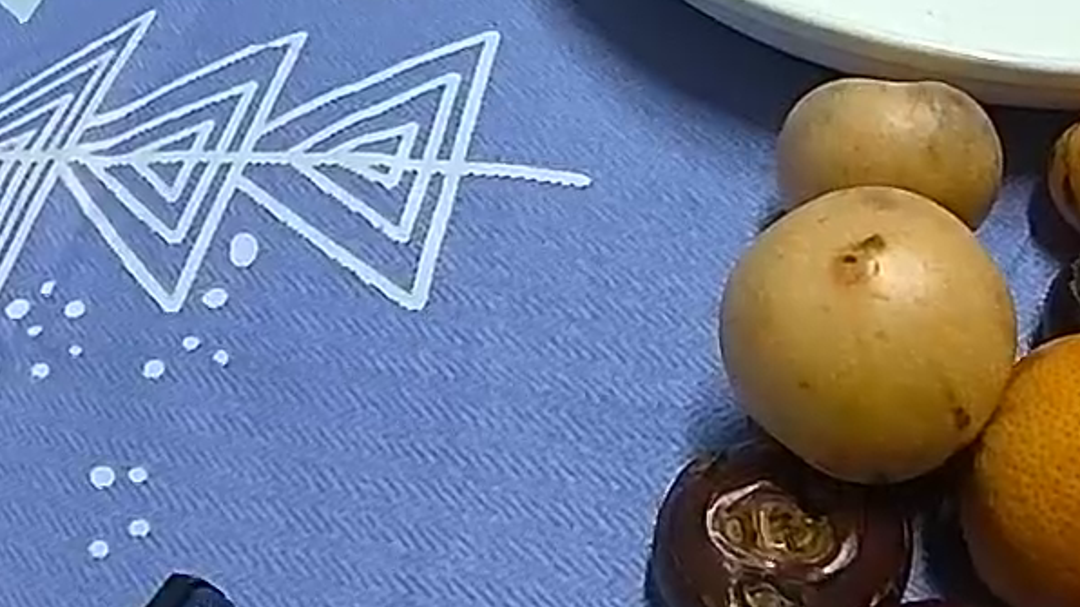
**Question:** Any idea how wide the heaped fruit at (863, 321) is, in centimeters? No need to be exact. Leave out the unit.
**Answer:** 4

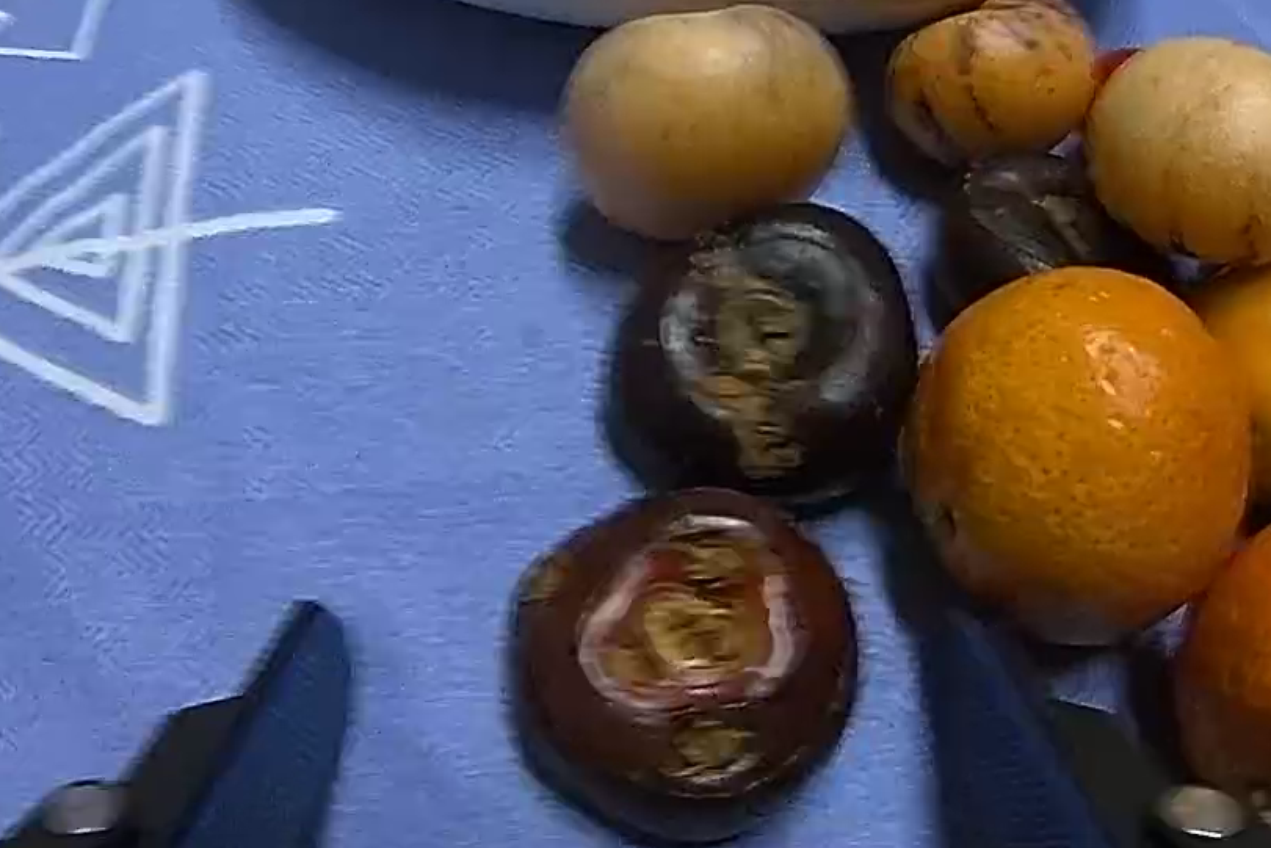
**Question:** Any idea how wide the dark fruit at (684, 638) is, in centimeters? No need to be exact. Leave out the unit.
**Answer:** 4

